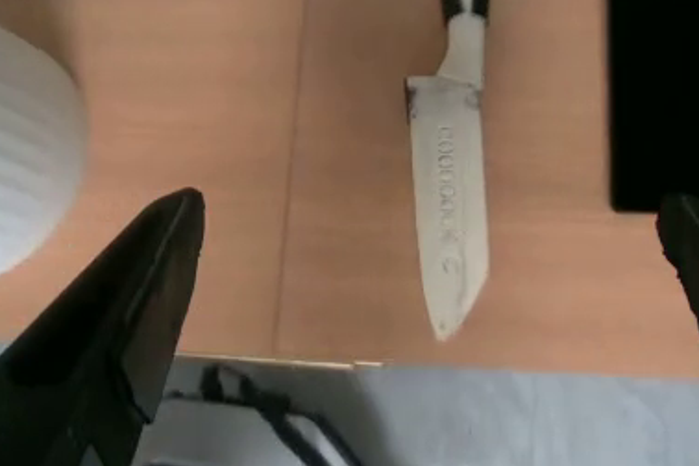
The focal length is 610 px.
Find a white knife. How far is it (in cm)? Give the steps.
Position in the image: (453, 167)
Edges: (409, 122), (481, 122)
Size in the image = 481 - 409 = 72 px
Real size ≈ 4.4 cm
Depth = focal length · real size / size in the image = 610 · 4.4 / 72 = 37.3 cm
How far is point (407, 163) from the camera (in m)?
0.37
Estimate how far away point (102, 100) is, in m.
0.40
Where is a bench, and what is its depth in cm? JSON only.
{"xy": [191, 0], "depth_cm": 41.3}
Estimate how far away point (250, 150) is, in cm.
38.5
